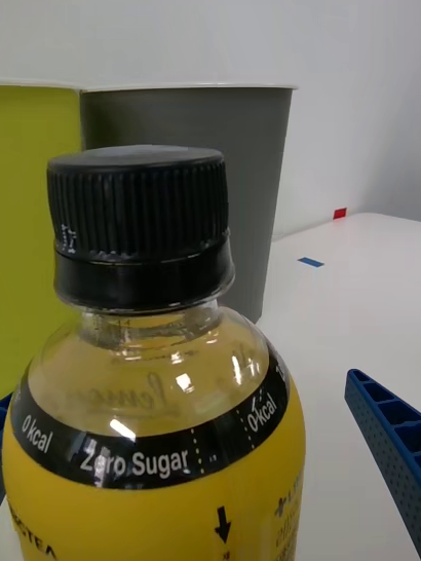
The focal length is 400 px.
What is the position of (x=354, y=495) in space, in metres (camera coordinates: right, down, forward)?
(0.085, 0.127, 0.243)

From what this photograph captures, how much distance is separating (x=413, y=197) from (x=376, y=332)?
0.653m

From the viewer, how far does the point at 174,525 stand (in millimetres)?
76

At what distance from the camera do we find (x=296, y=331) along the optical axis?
1.368ft

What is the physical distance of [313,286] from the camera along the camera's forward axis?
518 mm

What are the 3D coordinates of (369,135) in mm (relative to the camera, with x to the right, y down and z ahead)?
(298, -273, 755)

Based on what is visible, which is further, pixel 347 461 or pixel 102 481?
pixel 347 461

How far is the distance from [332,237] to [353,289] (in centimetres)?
21.2

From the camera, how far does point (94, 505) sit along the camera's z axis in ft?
0.249

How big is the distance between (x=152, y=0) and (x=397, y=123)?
1.867 ft

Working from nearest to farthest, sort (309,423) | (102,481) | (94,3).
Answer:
(102,481)
(309,423)
(94,3)

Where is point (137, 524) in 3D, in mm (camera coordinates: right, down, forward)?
(-14, 45, 75)

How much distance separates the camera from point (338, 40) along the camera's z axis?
623mm

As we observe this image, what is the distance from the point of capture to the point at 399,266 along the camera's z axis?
578 millimetres

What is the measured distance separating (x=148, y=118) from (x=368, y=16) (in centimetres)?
55.6

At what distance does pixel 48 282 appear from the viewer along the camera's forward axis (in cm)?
26.0

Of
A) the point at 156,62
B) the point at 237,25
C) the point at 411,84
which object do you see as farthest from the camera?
the point at 411,84

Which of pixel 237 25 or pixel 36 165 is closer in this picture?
pixel 36 165

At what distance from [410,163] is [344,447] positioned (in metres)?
0.784

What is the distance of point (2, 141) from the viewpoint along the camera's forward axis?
0.665 ft

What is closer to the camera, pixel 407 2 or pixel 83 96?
pixel 83 96

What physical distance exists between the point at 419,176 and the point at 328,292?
591 mm

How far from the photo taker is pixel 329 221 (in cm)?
77.6
